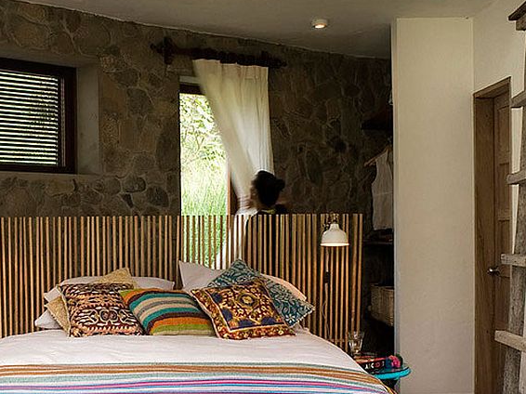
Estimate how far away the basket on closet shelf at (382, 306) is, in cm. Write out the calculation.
Edges: (387, 285), (386, 325)
Actual span ≈ 29.1 cm
Span in the image = √((387 - 386)² + (325 - 285)²) = 40 px
Focal length ≈ 930 px
Depth = focal length · actual span / span in the image = 930 · 29.1 / 40 = 676.6 cm
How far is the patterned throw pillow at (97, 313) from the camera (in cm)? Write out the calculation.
Edges: (67, 331), (142, 328)
Actual span ≈ 36.7 cm
Span in the image = √((142 - 67)² + (331 - 328)²) = 75 px
Depth = focal length · actual span / span in the image = 930 · 36.7 / 75 = 455.1 cm
